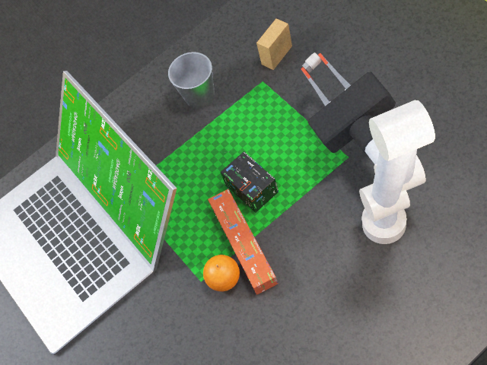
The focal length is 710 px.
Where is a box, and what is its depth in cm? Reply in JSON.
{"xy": [274, 44], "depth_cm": 144.9}
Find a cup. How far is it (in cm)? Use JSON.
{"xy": [192, 75], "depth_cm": 149.0}
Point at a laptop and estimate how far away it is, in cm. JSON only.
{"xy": [82, 223], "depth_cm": 139.1}
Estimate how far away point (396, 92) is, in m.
1.426
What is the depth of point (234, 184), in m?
1.326
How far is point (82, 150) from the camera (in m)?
1.380
